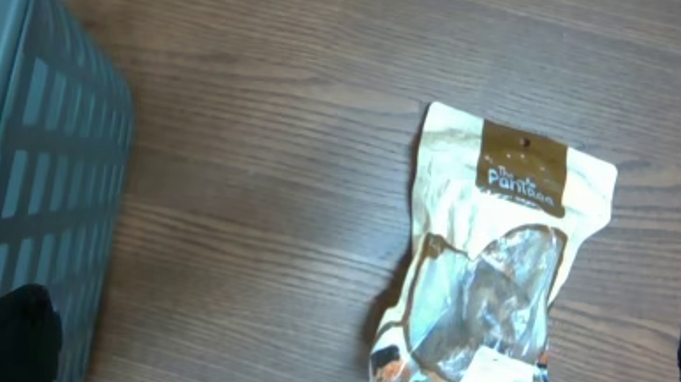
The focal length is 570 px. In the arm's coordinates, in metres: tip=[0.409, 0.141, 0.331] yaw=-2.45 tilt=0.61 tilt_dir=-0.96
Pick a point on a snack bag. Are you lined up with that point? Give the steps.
Snack bag: at (511, 194)
Where the gripper would land if lowered vertically: (311, 230)
Offset right in the image ≈ 0.143 m
Offset up in the image ≈ 0.028 m
Image right, in the arm's axes = (cos(yaw), sin(yaw)) = (cos(-2.45), sin(-2.45)) = (-0.770, -0.638)
Image up, in the arm's axes = (-sin(yaw), cos(yaw)) = (0.638, -0.770)
Move = offset right * image right + offset up * image up = 0.143 * (-0.770, -0.638) + 0.028 * (0.638, -0.770) = (-0.092, -0.113) m
Goal = tip + move = (0.409, 0.141) + (-0.092, -0.113) = (0.317, 0.028) m
Length of the move = sqrt((-0.092)^2 + (-0.113)^2) = 0.146 m
Lined up (within 0.02 m)? 0.146 >= 0.02, so no
